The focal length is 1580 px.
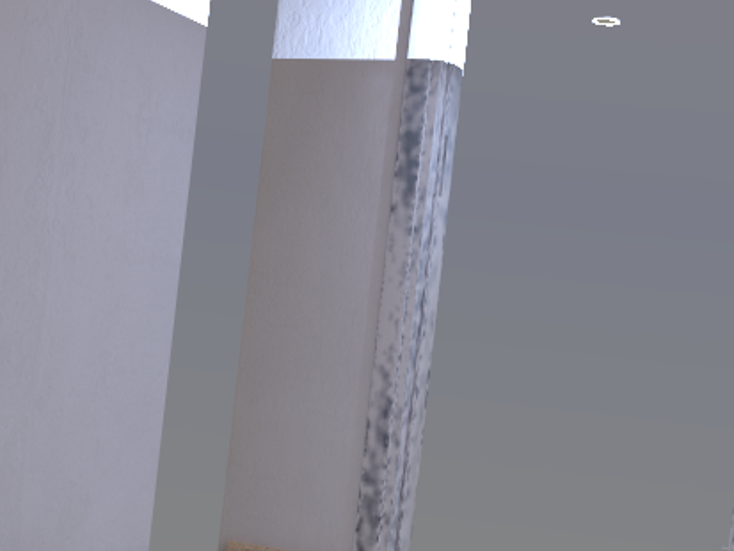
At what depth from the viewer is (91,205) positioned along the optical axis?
3.49 m

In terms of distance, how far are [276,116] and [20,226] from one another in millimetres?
1037

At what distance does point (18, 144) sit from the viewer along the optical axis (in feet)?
10.7

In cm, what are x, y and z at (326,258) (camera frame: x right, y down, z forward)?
(-10, -4, 403)

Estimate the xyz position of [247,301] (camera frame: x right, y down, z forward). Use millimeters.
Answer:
(-311, 68, 4117)

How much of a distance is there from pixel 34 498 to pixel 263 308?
3.08 feet

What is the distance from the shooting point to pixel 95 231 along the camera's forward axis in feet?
11.5

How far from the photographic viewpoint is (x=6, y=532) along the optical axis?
10.8 ft

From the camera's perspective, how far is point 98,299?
11.6ft

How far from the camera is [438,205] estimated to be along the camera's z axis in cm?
395

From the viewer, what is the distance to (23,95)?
3263 millimetres

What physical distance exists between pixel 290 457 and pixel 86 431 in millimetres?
665

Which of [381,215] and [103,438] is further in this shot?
[381,215]

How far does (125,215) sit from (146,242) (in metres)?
0.11

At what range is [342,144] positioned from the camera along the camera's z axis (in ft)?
13.3

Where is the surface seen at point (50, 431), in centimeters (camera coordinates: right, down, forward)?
(-69, 34, 341)

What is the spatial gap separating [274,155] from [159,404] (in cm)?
76

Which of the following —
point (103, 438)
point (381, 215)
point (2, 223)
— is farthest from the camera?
point (381, 215)

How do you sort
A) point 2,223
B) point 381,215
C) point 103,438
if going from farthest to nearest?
1. point 381,215
2. point 103,438
3. point 2,223

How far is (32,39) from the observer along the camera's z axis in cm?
328

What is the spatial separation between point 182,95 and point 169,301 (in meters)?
0.49
